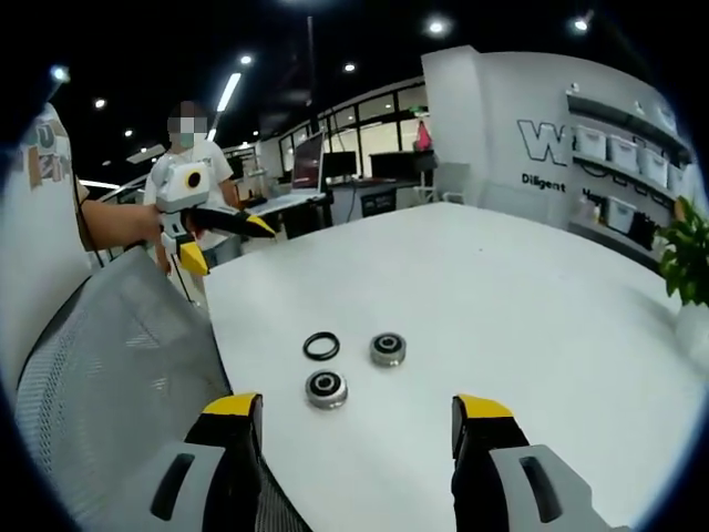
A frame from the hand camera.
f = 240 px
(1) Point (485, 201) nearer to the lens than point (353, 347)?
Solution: No.
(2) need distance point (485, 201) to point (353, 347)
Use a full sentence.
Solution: From point (485, 201) to point (353, 347) it is 121.4 centimeters.
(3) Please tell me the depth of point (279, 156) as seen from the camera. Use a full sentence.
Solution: Point (279, 156) appears at a camera distance of 423.6 centimeters.
